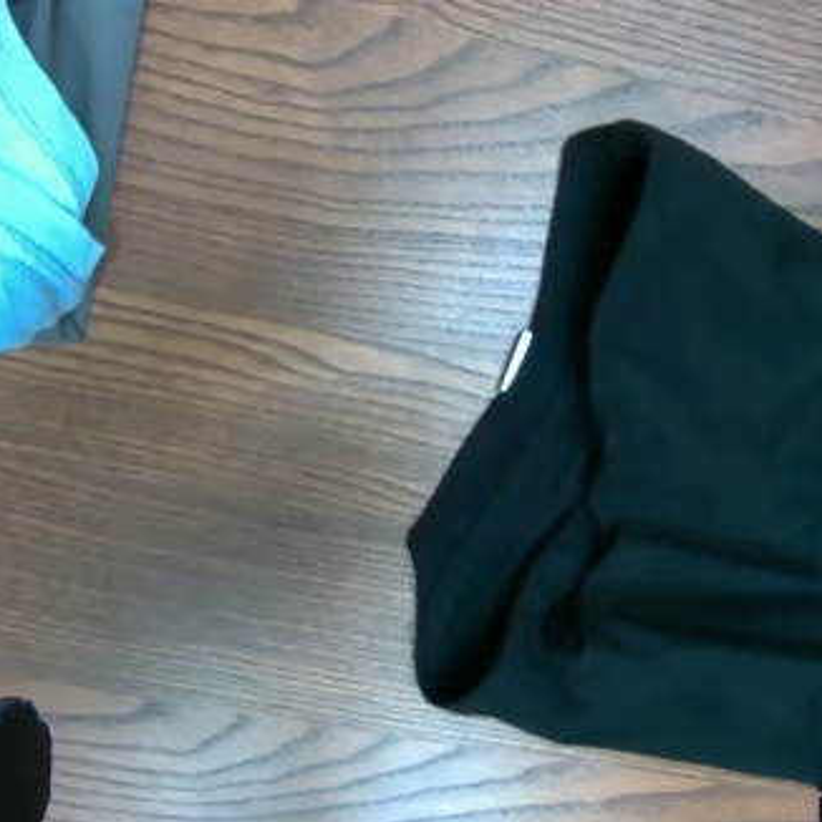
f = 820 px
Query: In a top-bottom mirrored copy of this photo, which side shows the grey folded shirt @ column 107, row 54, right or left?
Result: left
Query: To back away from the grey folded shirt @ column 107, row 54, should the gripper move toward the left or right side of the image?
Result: right
